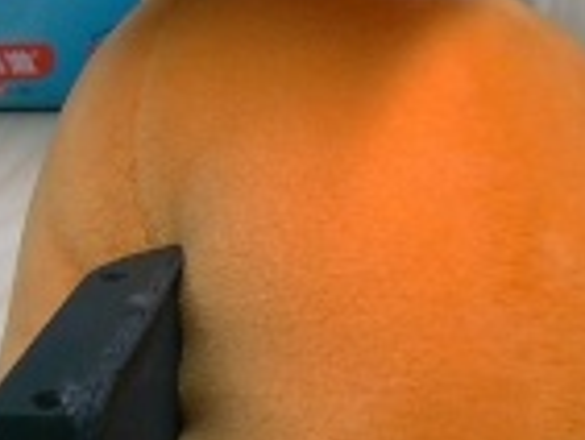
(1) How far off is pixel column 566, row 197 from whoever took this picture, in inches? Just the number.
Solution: 3.6
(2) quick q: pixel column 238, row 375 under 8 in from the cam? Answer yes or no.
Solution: Yes
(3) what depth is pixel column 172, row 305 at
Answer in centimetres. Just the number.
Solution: 9.0
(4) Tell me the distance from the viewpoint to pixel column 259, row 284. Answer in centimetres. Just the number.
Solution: 8.9
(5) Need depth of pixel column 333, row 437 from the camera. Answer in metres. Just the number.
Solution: 0.081
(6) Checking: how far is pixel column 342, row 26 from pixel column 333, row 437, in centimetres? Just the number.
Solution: 4.6
